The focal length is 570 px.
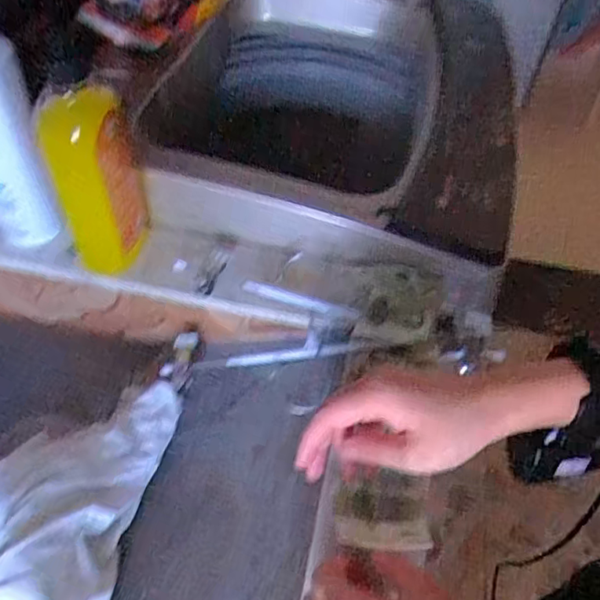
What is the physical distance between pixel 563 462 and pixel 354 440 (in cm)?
14.0

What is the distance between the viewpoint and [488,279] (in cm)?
54.9

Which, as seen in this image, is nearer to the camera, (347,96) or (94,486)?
(94,486)

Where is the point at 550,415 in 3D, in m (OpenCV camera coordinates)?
(0.152, 0.070, 0.346)

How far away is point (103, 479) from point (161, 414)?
7.5cm

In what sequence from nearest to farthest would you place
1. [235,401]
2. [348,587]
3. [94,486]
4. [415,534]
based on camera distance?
[348,587]
[415,534]
[94,486]
[235,401]

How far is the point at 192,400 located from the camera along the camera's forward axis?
53.2 cm

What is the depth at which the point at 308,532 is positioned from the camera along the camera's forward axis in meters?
0.419

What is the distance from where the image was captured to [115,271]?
20.90 inches

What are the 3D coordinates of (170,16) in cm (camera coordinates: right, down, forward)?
(-14.4, -31.4, 63.4)

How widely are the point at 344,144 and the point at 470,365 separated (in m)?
0.666

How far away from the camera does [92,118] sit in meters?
0.445

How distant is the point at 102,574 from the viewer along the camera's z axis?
0.443 meters

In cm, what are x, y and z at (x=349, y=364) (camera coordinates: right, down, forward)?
(4.2, 5.5, 48.7)

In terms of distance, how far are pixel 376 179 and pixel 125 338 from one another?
0.645 metres

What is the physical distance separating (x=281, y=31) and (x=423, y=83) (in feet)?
0.788

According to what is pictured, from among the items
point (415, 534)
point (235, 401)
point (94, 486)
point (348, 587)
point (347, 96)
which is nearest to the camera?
point (348, 587)

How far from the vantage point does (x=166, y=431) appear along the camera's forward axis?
1.699ft

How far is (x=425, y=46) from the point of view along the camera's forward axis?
32.15 inches

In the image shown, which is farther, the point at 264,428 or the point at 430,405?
the point at 264,428

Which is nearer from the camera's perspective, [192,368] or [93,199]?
[93,199]

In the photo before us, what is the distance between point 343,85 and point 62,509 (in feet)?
2.494

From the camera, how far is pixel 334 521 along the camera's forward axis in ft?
1.271
